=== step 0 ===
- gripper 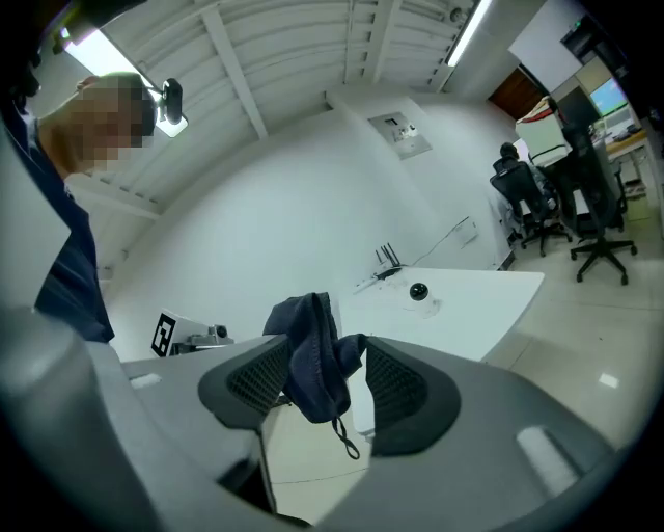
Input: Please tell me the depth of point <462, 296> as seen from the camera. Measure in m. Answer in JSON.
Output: {"result_m": 0.42}
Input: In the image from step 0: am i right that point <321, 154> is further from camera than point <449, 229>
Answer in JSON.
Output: {"result": true}
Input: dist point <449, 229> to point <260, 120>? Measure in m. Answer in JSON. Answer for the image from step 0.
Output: {"result_m": 2.14}
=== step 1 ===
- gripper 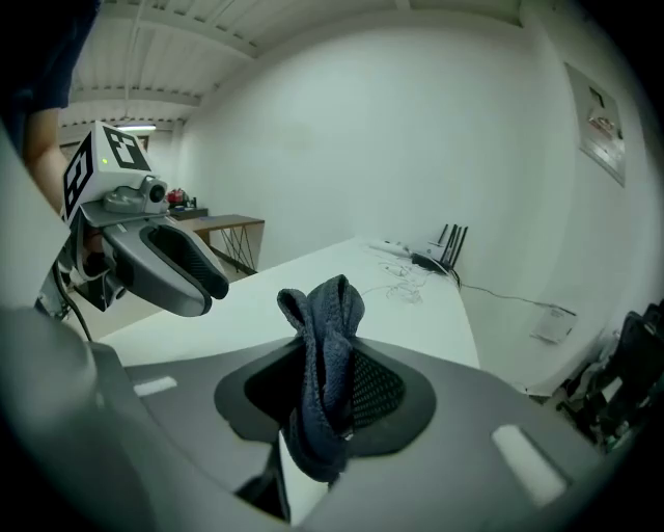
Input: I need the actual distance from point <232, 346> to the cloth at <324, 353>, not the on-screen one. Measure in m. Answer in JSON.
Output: {"result_m": 0.23}
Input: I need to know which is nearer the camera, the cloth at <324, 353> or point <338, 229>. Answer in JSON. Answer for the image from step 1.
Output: {"result": "cloth at <324, 353>"}
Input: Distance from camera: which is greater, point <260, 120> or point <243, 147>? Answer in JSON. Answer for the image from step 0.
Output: {"result": "point <243, 147>"}
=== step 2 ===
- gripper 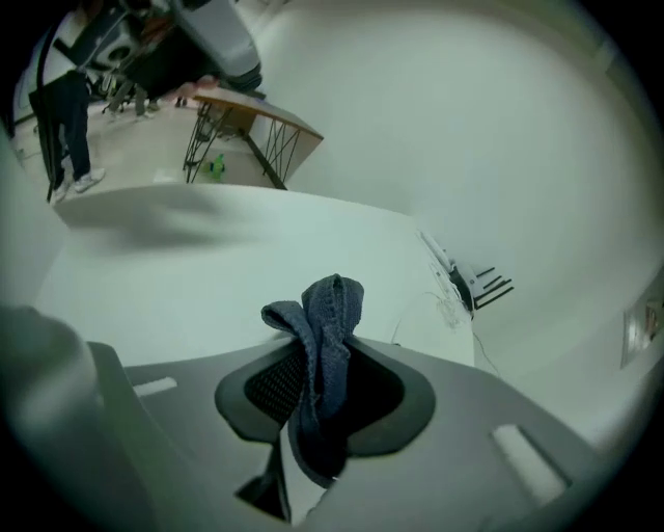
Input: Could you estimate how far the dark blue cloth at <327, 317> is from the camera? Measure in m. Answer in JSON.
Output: {"result_m": 0.10}
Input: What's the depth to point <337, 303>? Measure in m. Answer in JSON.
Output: {"result_m": 0.10}
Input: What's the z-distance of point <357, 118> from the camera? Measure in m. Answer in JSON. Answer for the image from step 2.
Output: {"result_m": 0.91}
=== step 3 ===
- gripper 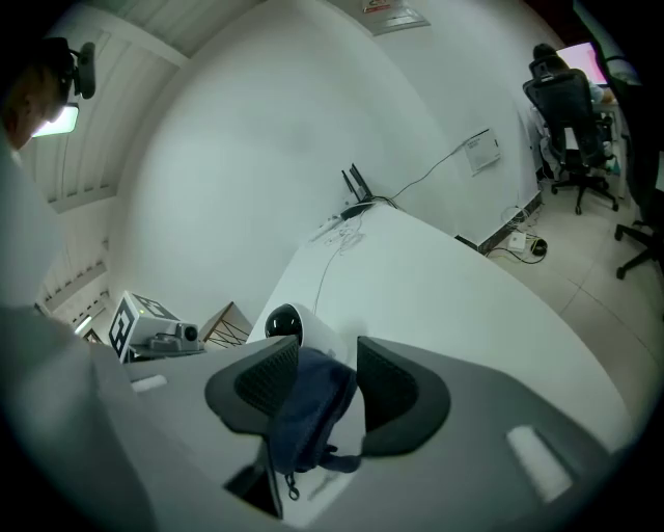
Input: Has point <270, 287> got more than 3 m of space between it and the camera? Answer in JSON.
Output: {"result": false}
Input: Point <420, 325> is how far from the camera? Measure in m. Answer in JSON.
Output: {"result_m": 0.17}
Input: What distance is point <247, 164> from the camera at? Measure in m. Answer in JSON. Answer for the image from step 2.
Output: {"result_m": 1.55}
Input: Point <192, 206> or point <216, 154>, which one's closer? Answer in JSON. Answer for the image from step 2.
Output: {"result": "point <192, 206>"}
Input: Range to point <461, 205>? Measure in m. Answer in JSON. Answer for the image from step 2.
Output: {"result_m": 0.68}
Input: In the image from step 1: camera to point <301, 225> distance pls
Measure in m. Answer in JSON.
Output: {"result_m": 1.26}
